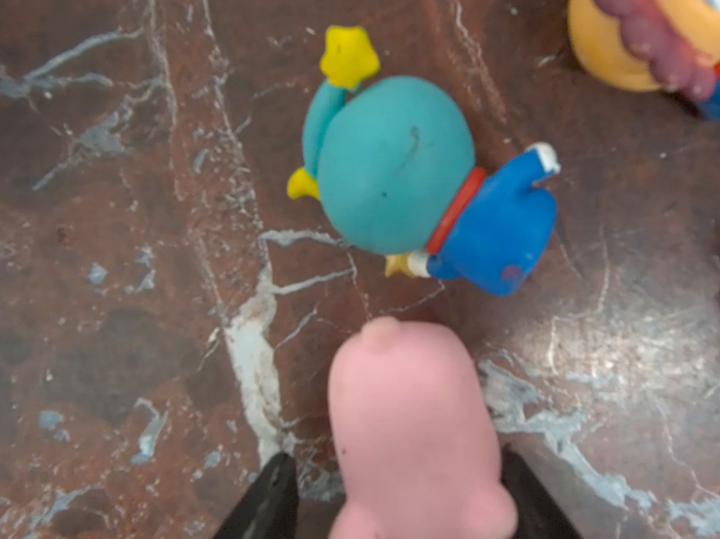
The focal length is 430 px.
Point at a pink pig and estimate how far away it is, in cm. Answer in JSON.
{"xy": [429, 504], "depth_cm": 7.7}
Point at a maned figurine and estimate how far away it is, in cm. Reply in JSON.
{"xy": [677, 24], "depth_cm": 6.3}
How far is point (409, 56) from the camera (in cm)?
9.1
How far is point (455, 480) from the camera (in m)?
0.077
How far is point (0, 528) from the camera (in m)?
0.112
